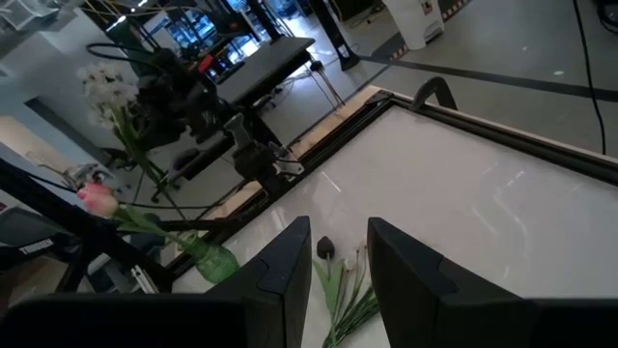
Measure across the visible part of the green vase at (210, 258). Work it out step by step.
Real span ≈ 6.5 cm
Opposite edges: (198, 271), (222, 247)
Span in the image = √((222 - 198)² + (271 - 247)²) = 34 px
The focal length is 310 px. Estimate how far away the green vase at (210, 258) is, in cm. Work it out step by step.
Depth = focal length × real span / span in the image = 310 × 6.5 / 34 = 59.3 cm
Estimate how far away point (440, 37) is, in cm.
288.1
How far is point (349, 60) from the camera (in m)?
3.555
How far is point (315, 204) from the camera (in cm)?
69.4
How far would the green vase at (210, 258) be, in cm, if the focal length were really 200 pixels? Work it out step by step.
Depth = focal length × real span / span in the image = 200 × 6.5 / 34 = 38.2 cm
